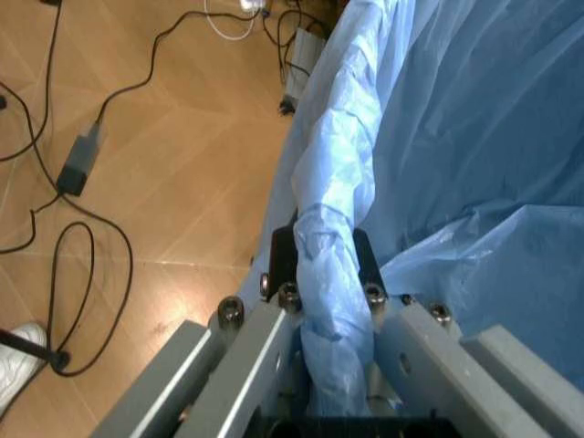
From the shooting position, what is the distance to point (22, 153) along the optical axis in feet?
2.653

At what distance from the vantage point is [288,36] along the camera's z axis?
116.9 centimetres

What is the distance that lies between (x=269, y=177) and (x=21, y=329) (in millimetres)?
693

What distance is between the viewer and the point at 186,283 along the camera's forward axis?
2.698 feet

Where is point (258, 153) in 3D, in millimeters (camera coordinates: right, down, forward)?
(-109, -163, 993)

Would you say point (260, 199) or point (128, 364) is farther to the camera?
point (260, 199)

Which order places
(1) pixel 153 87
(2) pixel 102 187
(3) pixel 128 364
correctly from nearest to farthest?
(3) pixel 128 364 < (2) pixel 102 187 < (1) pixel 153 87

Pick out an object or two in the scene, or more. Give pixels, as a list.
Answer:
- folded bag (333, 264)

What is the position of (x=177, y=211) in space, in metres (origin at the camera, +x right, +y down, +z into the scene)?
(-0.337, -0.016, 0.873)

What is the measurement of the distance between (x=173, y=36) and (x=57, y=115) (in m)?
0.416

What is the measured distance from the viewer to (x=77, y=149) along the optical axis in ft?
2.710

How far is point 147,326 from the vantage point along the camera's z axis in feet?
2.520

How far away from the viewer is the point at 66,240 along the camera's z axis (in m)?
0.776

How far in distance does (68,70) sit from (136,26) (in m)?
0.241

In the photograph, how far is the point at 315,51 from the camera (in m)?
1.114

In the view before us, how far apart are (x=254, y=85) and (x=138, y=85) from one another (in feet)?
1.252

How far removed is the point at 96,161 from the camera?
85.2cm

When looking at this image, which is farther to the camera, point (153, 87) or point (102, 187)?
point (153, 87)
